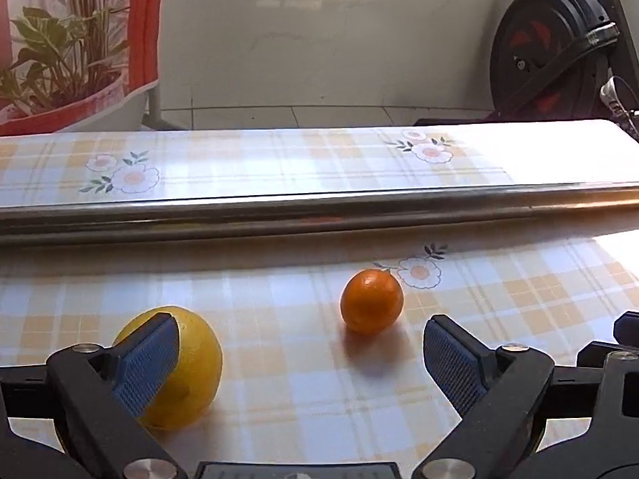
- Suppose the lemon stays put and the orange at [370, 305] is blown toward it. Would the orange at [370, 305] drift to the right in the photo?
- No.
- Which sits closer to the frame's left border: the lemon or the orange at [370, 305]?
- The lemon.
